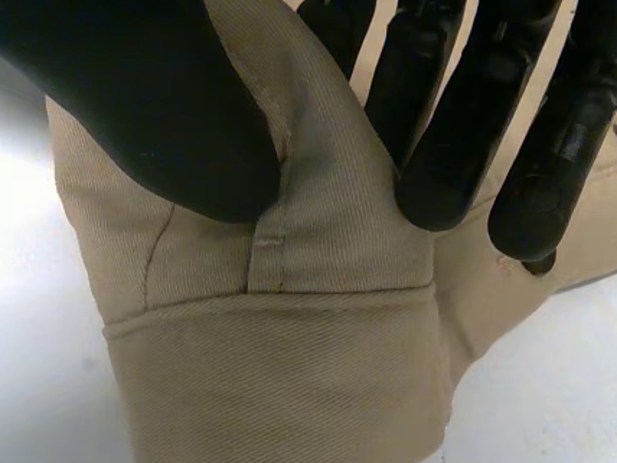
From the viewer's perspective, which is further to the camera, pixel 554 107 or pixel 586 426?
pixel 586 426

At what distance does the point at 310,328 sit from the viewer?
0.374 feet

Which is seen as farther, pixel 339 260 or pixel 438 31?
pixel 438 31

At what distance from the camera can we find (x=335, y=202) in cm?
11.1

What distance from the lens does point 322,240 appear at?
11.2 centimetres

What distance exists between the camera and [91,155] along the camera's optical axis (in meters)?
0.121

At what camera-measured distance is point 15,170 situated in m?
0.163

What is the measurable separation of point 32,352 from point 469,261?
0.126 meters

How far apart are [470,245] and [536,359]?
4.7cm

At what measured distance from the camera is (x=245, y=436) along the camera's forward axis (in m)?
0.115

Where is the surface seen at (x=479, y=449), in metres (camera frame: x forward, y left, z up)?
(0.165, -0.051, -0.065)

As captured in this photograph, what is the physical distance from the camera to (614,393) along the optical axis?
0.629 feet

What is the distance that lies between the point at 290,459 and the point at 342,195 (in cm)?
5.5

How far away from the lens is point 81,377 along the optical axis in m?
0.143

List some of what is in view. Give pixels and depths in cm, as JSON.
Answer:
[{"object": "hem", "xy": [273, 394], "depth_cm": 11.5}]

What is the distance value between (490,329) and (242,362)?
0.097m

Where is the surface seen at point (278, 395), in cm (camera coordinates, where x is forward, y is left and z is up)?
(11.5, 0.6, -3.3)
